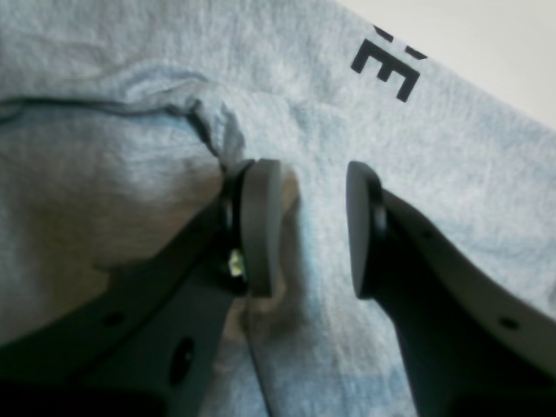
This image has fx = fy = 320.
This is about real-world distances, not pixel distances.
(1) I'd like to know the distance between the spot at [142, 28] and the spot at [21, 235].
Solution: My estimate is 12.3 centimetres.
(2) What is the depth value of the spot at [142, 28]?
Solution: It's about 17.4 centimetres away.
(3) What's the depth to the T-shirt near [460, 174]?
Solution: Around 17.6 centimetres.
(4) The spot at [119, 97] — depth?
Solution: 16.5 centimetres.
